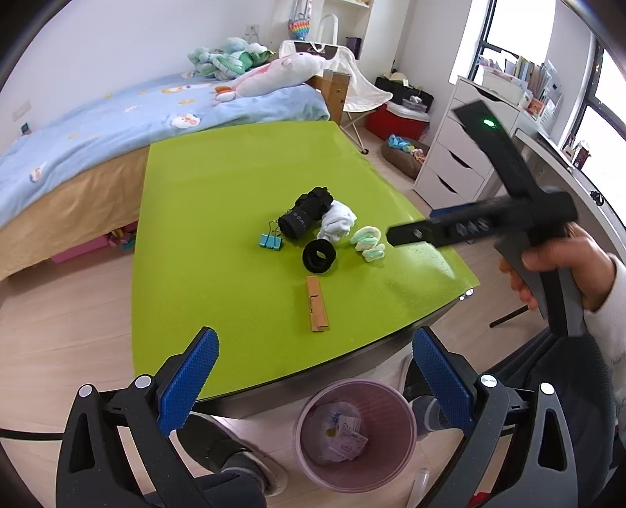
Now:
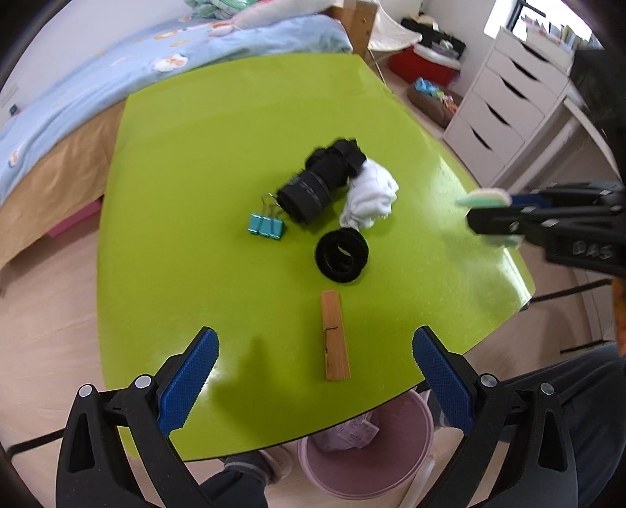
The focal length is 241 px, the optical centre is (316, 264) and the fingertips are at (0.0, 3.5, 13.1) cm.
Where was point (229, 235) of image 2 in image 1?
[245, 248]
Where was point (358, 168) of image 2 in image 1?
[328, 205]
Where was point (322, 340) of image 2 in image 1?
[308, 305]
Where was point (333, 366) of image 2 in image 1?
[316, 318]
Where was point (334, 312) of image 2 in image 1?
[315, 287]
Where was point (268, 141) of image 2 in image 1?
[269, 190]
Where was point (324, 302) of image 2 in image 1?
[308, 281]
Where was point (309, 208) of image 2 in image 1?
[298, 228]
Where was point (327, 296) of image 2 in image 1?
[310, 279]
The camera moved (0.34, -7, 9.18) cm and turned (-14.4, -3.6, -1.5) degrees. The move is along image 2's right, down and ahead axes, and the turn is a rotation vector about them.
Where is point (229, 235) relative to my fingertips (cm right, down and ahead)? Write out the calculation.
Same point in image 1: (245, 248)
Lens distortion: small
Without the rotation = (245, 248) rotated by (14.4, 3.6, 1.5) degrees = (259, 184)
Parallax in y = 184 − 235 = -51 px
Pixels from centre = 184 − 264 = -80 px
Depth = (focal length × move down − pixels from centre × move ahead) / parallax = (241 × (-7) − (-80) × 9.18) / (-51) = (-1687 − (-734.4)) / (-51) = -952.6 / (-51) = 18.7 cm
Right of the camera ≈ -7.1 cm
Down from the camera ≈ -2.4 cm
Offset = (right, down, depth) − fingertips = (-7.1, -2.4, 18.7) − (0.0, 3.5, 13.1) = (-7.1, -5.9, 5.6) cm
If I closed now, would that point be between the fingertips? no
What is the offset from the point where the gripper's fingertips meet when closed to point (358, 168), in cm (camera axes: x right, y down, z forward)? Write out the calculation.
Same point in image 1: (328, 205)
Lens distortion: too large to triangulate
Depth by eye ≈ 17.4 cm
Right of the camera ≈ 3.3 cm
Down from the camera ≈ -7.5 cm
Offset = (right, down, depth) − fingertips = (3.3, -7.5, 17.4) − (0.0, 3.5, 13.1) = (3.3, -11.0, 4.3) cm
If I closed now, would that point be between the fingertips? no
